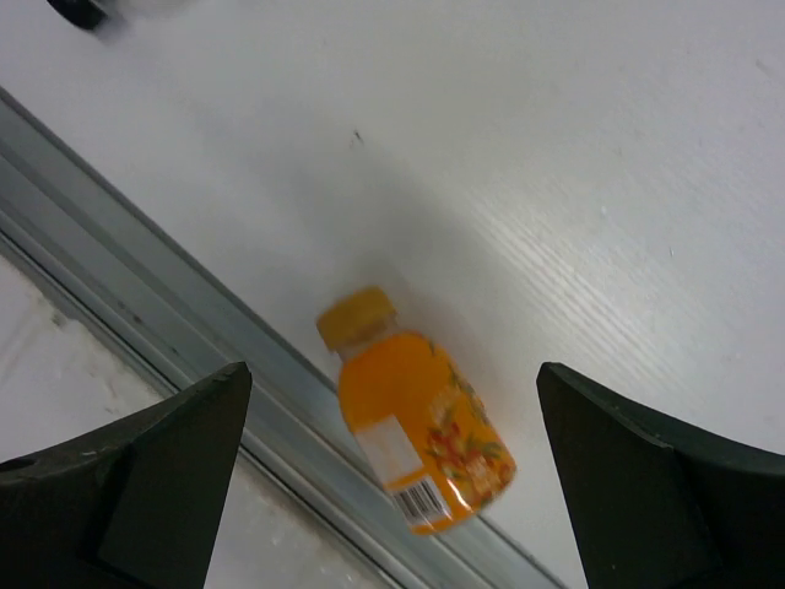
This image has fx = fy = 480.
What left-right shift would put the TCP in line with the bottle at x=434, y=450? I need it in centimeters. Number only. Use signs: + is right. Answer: 1.7
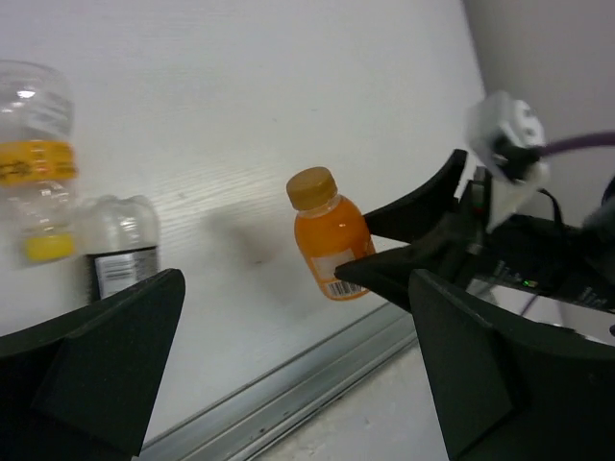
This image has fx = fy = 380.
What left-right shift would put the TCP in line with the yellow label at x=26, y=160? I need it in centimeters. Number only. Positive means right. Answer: -19.8
